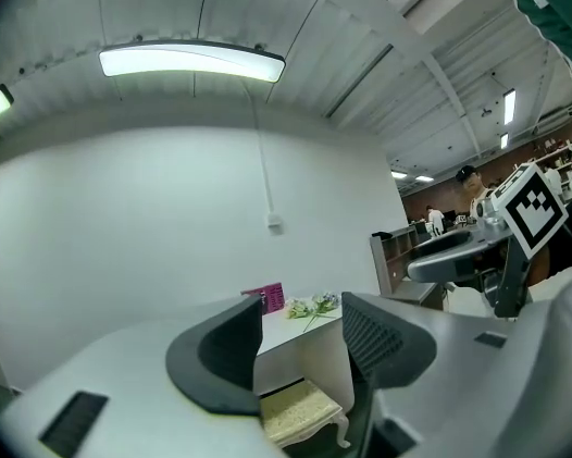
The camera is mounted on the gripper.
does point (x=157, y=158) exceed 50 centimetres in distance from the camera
Yes
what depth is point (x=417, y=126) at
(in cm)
Approximately 183.8 centimetres.
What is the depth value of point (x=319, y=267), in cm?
Looks like 124.6 centimetres.
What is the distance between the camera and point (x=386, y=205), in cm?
174.3 centimetres or so.
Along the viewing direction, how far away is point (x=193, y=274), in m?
Somewhere near 0.920 metres.
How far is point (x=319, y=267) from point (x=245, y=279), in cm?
approx 56.0 centimetres
